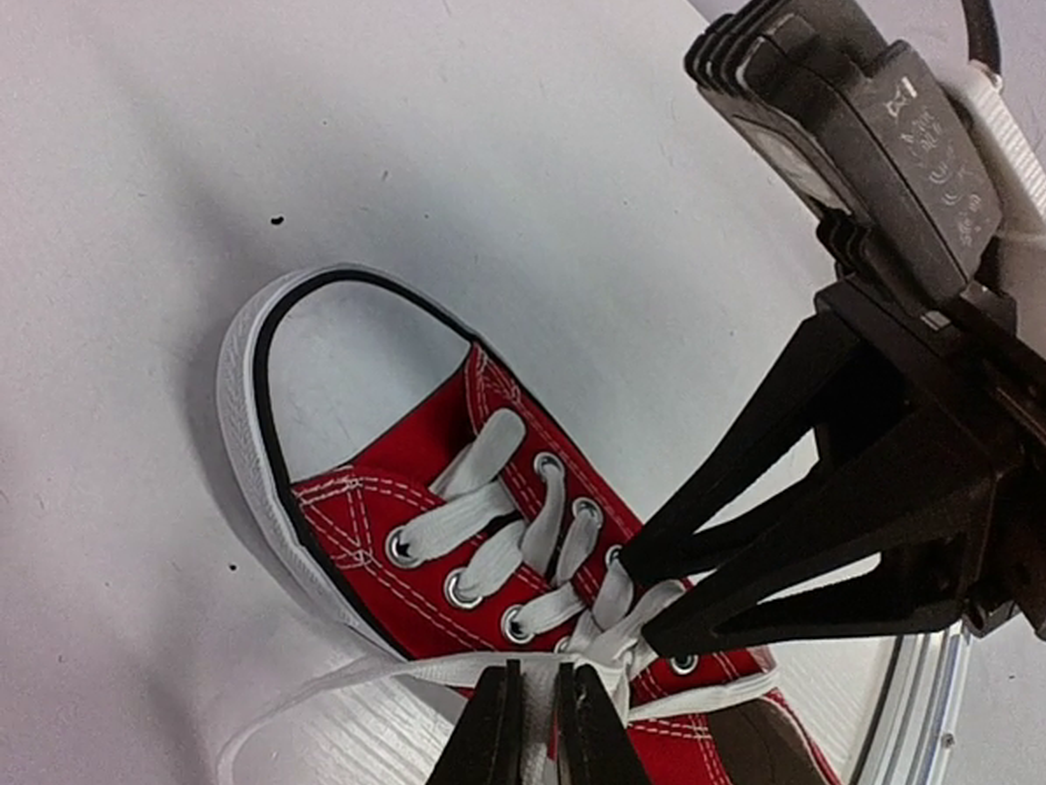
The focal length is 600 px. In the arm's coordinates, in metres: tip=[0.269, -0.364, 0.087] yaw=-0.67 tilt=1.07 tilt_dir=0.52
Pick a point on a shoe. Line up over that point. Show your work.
Shoe: pixel (423, 496)
Where the gripper would land: (445, 681)
Offset right in the image ≈ -0.011 m
Offset up in the image ≈ 0.043 m
Image right, in the arm's axes = (cos(yaw), sin(yaw)) = (cos(-0.67), sin(-0.67)) = (0.784, -0.621)
Image up, in the arm's axes = (-sin(yaw), cos(yaw)) = (0.621, 0.784)
Move = offset right · image right + offset up · image up = -0.011 · (0.784, -0.621) + 0.043 · (0.621, 0.784) = (0.018, 0.041) m
New position = tip + move = (0.269, -0.364) + (0.018, 0.041) = (0.287, -0.323) m
Length of the move = √(0.018² + 0.041²) = 0.045 m
Lined up before moving (within 0.02 m)? 0.045 ≥ 0.02, so no
